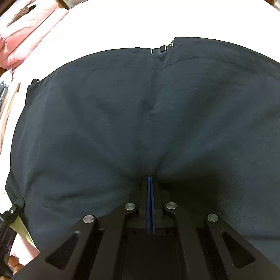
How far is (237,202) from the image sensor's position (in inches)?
3.23

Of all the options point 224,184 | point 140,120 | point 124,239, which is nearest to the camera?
point 124,239

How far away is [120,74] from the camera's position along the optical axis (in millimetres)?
142

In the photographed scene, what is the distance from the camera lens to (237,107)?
9.5 cm

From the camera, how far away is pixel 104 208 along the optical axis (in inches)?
4.56

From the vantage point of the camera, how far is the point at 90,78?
15.2 cm

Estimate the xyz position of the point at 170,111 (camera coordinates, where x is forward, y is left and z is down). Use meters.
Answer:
(0.117, -0.028, -0.027)

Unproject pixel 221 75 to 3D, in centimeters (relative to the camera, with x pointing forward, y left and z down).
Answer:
(10.3, -8.2, -6.7)

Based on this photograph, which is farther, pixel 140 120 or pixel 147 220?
pixel 140 120

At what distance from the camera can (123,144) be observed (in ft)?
0.42

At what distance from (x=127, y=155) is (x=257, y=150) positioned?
123 mm

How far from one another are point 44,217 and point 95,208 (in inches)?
3.84

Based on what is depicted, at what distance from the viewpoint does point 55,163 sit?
0.14 m

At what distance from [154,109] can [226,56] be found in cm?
11.2

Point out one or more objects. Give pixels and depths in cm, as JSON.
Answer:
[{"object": "garment", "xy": [155, 118], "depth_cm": 12.2}]

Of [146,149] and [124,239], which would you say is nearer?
[124,239]

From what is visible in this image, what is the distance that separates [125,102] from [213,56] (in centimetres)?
11.5

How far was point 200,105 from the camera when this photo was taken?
109 millimetres
